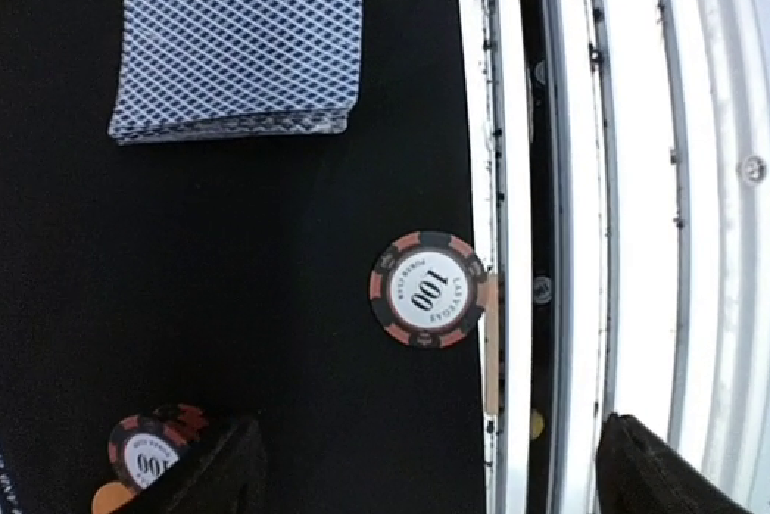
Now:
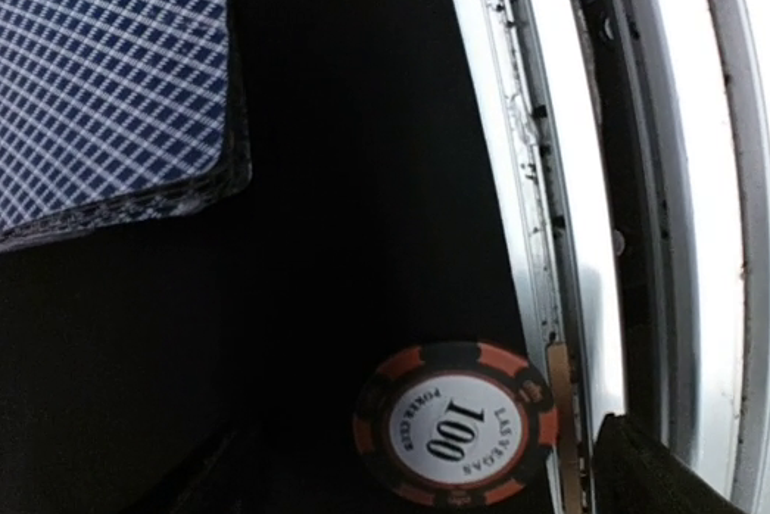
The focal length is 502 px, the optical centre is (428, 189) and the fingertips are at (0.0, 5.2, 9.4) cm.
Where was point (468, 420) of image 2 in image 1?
[438, 282]
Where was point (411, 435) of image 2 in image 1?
[404, 288]
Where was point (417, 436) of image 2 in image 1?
[407, 290]
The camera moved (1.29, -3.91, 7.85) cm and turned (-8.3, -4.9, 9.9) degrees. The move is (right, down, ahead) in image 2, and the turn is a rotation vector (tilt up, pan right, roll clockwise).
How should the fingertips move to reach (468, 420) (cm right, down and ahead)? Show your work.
Match in image 1: (438, 282)
Lens distortion: large, but it mostly cancels out here
With the camera's turn undone = (438, 282) rotated by (8.3, 4.9, -9.9) degrees = (490, 202)
Disparity in y = 202 - 420 = -218 px
Pixels from centre = 202 - 189 = 13 px
Depth = (focal length * move down - pixels from centre * move ahead) / disparity = (502 * (-3.91) - 13 * 7.85) / (-218) = (-1962.82 - 102.05) / (-218) = -2064.87 / (-218) = 9.5 cm
Right of the camera ~ 0.8 cm
Down from the camera ~ 4.7 cm
Offset = (right, down, depth) - fingertips = (0.8, 4.7, 9.5) - (0.0, 5.2, 9.4) = (0.8, -0.5, 0.1) cm
Between the fingers? yes
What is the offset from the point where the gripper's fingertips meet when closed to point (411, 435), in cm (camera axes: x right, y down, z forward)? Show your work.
Match in image 1: (404, 288)
Lens distortion: large, but it mostly cancels out here
With the camera's turn undone = (404, 288) rotated by (8.3, 4.9, -9.9) degrees = (458, 213)
Disparity in y = 213 - 435 = -222 px
Pixels from centre = 213 - 189 = 24 px
Depth = (focal length * move down - pixels from centre * move ahead) / disparity = (502 * (-3.91) - 24 * 7.85) / (-222) = (-1962.82 - 188.4) / (-222) = -2151.22 / (-222) = 9.7 cm
Right of the camera ~ -0.4 cm
Down from the camera ~ 5.1 cm
Offset = (right, down, depth) - fingertips = (-0.4, 5.1, 9.7) - (0.0, 5.2, 9.4) = (-0.4, -0.1, 0.3) cm
Between the fingers? yes
